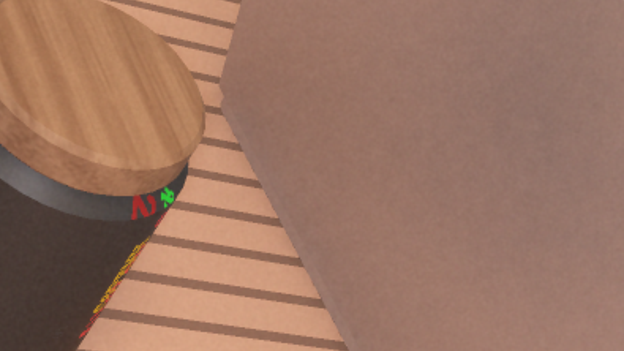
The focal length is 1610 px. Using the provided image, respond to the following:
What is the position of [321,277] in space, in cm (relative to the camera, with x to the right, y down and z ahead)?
(0.3, 3.8, 60.3)

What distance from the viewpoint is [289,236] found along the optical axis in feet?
2.030

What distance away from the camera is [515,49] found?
46.3cm

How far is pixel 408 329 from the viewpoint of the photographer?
550 mm

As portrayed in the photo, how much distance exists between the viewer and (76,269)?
0.462 m

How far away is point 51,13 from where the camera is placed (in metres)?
0.468

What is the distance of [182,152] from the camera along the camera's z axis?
455mm

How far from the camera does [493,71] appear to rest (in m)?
0.475

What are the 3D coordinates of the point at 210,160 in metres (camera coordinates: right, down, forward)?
(-0.040, -0.006, 0.631)

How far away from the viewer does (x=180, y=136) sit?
45.9 cm

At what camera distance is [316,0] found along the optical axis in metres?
0.564
